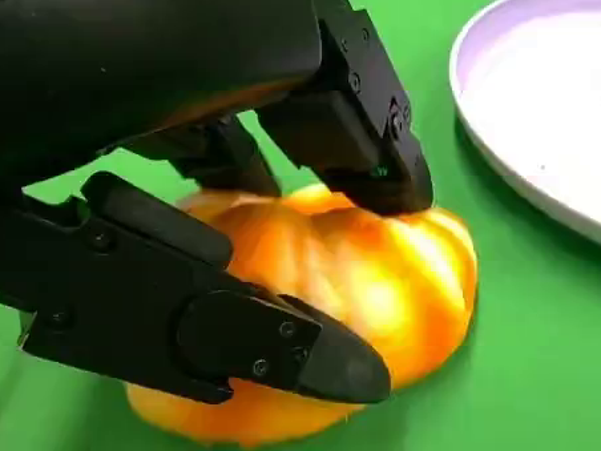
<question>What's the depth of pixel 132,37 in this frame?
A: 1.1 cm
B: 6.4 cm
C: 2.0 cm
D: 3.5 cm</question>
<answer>B: 6.4 cm</answer>
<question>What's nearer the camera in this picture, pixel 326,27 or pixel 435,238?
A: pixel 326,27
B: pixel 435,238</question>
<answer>A: pixel 326,27</answer>
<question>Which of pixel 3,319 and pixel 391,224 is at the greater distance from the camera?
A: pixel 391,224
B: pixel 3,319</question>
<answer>B: pixel 3,319</answer>
